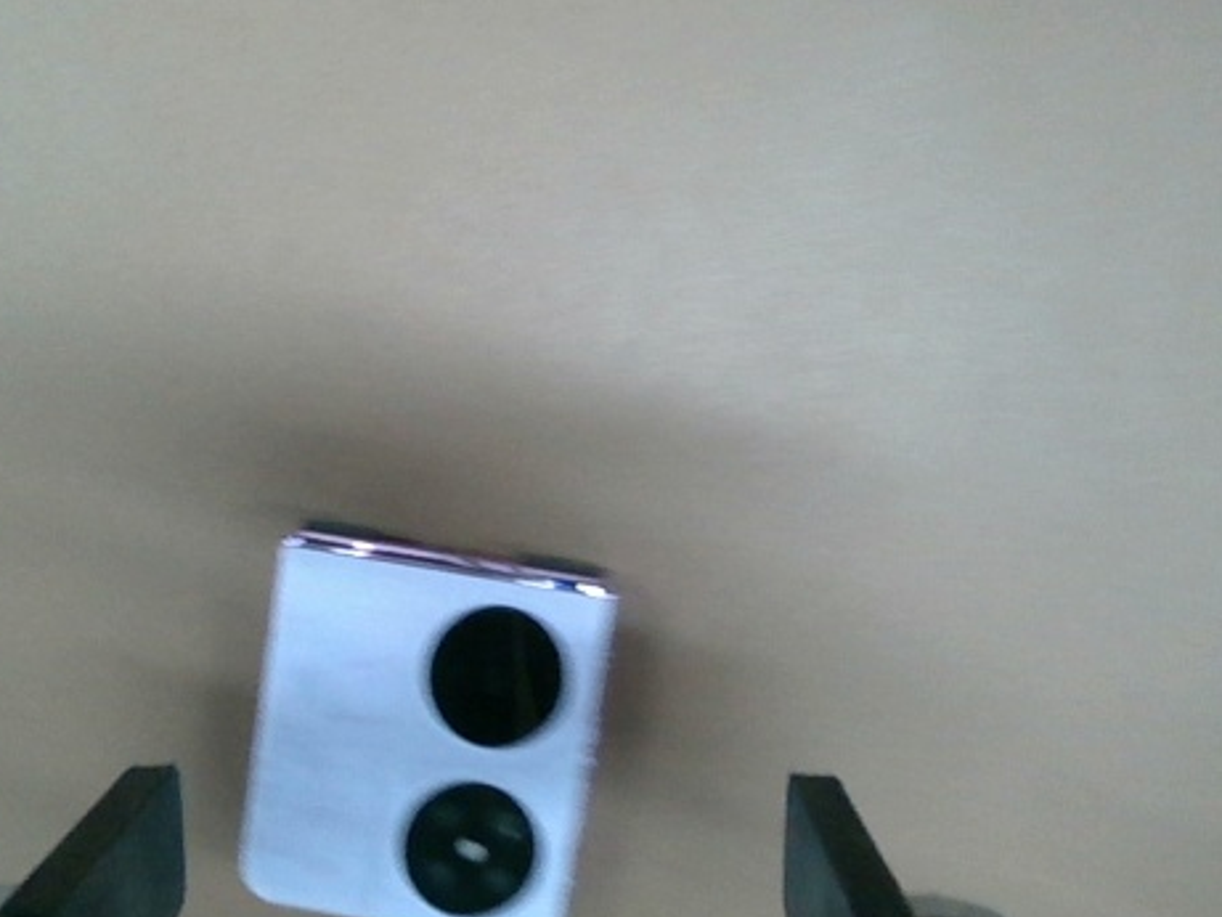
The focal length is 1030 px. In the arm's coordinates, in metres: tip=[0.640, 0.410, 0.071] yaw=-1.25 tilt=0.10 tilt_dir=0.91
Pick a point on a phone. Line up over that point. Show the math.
Phone: pixel (425, 777)
Going straight down, the gripper lands at: (523, 689)
Gap right in the picture ≈ -0.022 m
Gap up in the picture ≈ -0.020 m
Picture right, in the arm's axes = (cos(yaw), sin(yaw)) = (cos(-1.25), sin(-1.25)) = (0.315, -0.949)
Picture up, in the arm's axes = (-sin(yaw), cos(yaw)) = (0.949, 0.315)
Move = gap right × picture right + gap up × picture up = -0.022 × (0.315, -0.949) + (-0.020) × (0.949, 0.315) = (-0.026, 0.015) m
Target = tip + move = (0.640, 0.410) + (-0.026, 0.015) = (0.614, 0.425) m
Length of the move = √((-0.026)² + 0.015²) = 0.030 m
Lined up to begin with (within 0.02 m)? 0.030 ≥ 0.02, so no
